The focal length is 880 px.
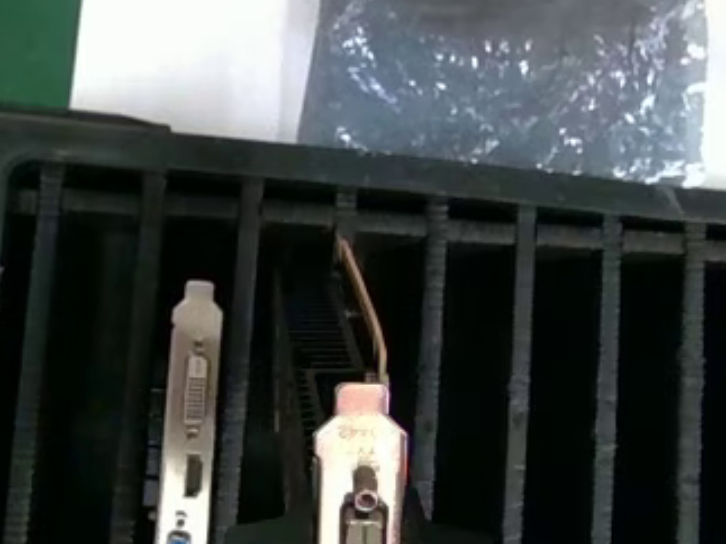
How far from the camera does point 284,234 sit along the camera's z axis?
0.37 m

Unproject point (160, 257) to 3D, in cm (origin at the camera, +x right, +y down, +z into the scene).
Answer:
(-8.0, -0.6, 34.4)

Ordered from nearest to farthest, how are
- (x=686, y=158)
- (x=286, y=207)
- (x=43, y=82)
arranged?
(x=286, y=207) → (x=686, y=158) → (x=43, y=82)

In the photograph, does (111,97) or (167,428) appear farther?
(111,97)

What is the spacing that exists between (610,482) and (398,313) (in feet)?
0.37

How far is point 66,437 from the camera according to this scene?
1.362 ft

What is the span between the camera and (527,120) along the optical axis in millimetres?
494

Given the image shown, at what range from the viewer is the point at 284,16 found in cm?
48.1

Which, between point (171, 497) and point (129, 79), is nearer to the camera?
point (171, 497)

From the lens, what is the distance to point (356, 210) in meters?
0.36

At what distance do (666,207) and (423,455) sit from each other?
0.14 meters

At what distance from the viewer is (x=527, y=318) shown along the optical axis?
0.37 m

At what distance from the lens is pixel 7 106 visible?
0.31 meters

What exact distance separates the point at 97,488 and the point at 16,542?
87mm

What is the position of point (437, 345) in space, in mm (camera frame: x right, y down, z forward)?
(29, 29, 365)

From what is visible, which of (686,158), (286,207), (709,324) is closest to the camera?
(286,207)

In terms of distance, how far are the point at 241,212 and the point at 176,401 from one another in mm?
78

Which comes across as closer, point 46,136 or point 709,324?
point 46,136

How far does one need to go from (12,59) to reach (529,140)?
82.5 centimetres

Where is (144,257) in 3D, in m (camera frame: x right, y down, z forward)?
(-0.085, -0.006, 0.341)

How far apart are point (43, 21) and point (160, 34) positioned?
0.72m

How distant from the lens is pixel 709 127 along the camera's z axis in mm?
534

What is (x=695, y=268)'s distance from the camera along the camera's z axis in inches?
15.46
